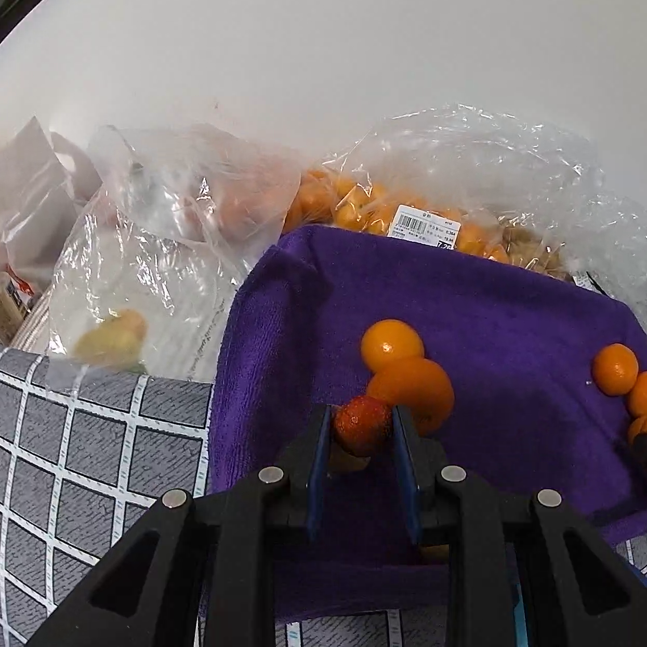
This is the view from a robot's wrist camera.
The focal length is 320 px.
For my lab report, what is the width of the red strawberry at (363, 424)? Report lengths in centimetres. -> 2.0
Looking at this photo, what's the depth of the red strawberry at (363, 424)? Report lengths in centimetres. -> 10.7
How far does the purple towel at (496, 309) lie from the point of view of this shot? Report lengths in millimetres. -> 235
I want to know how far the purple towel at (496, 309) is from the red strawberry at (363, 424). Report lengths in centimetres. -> 17.3
